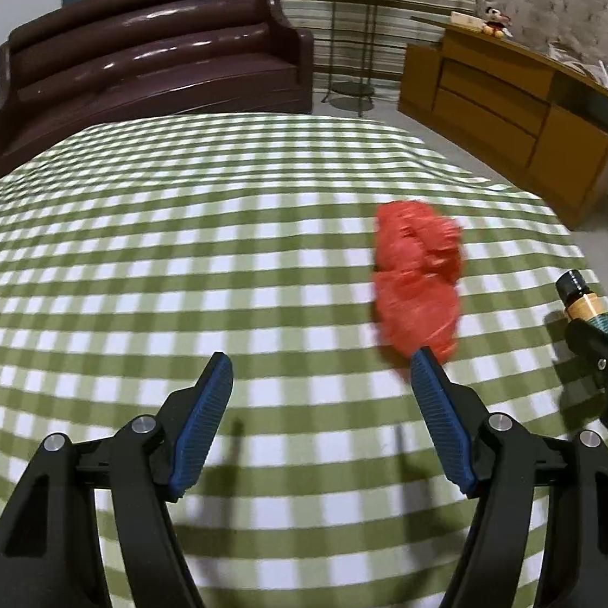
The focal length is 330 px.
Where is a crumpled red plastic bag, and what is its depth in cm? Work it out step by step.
Location: (417, 278)
Edge pixels: (373, 279), (458, 283)
Apparent size = sqrt((458 - 373)^2 + (283 - 279)^2) = 85 px
Actual size ≈ 4.3 cm
Depth = focal length * actual size / apparent size = 330 * 4.3 / 85 = 16.7 cm
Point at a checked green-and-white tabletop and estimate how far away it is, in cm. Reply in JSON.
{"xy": [110, 257], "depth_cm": 20.1}
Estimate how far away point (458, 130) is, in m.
1.59
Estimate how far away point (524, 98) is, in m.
1.15
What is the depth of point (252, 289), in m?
0.19
